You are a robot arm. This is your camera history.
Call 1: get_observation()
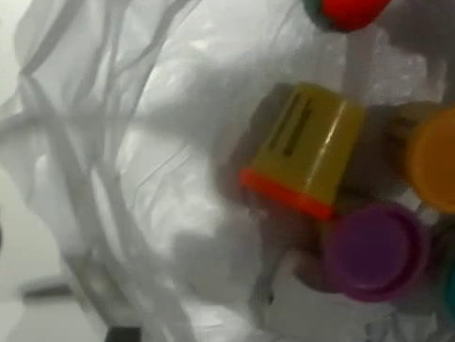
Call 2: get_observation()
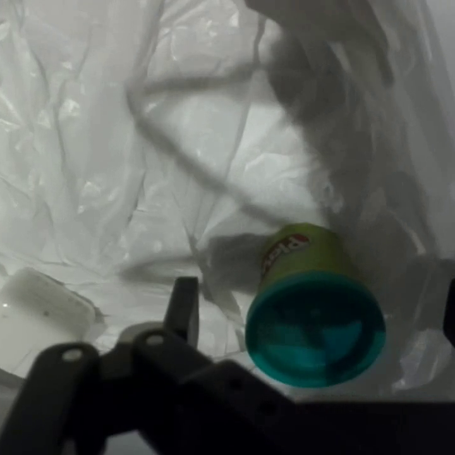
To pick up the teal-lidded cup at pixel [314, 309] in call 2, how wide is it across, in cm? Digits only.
4.9
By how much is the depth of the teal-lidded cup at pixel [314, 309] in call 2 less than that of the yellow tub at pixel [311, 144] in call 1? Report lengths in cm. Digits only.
15.4
